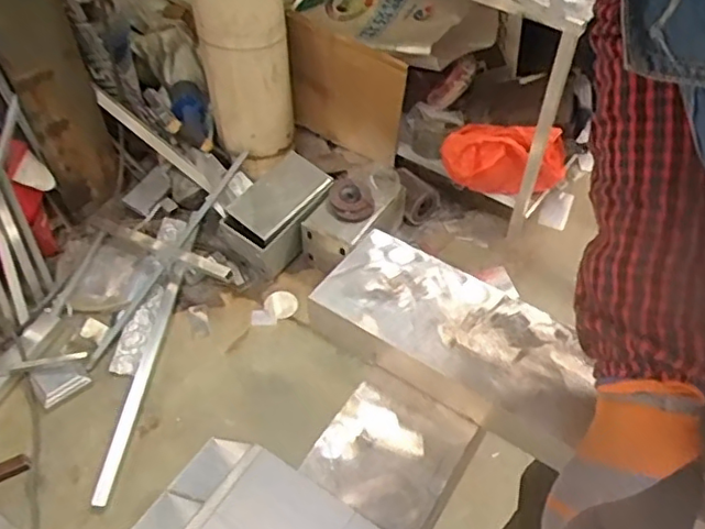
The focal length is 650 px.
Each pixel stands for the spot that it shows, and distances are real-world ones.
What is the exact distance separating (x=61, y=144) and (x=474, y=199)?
1.015m

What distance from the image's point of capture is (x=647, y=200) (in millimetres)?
389

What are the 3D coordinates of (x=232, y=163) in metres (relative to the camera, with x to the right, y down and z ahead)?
(-0.295, -0.249, 1.603)

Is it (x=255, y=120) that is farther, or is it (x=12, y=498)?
(x=255, y=120)

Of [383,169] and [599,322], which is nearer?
[599,322]

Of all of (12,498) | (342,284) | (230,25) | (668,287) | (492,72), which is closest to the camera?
(668,287)

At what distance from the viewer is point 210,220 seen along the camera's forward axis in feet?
5.233

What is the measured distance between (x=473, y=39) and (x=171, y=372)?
1.095 m

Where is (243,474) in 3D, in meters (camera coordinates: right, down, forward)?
(-0.073, 0.140, 0.433)

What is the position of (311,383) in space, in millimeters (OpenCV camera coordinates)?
(-85, 249, 1356)

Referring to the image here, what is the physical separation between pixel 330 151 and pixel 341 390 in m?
0.724

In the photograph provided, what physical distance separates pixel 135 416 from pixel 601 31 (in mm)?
1188

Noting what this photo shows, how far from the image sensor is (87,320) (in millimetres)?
1389

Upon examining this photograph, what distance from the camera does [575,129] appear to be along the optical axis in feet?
5.344

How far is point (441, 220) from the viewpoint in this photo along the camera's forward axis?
5.326 ft

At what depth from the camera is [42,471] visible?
122.7 centimetres

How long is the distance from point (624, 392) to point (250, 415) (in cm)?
103.9

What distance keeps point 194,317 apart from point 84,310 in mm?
242

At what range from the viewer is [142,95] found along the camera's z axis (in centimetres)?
165.6

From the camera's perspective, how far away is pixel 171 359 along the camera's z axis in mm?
1388

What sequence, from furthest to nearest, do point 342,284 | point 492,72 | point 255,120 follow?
point 492,72, point 255,120, point 342,284

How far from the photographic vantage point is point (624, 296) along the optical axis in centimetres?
38.7

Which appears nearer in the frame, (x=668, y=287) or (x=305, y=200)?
(x=668, y=287)
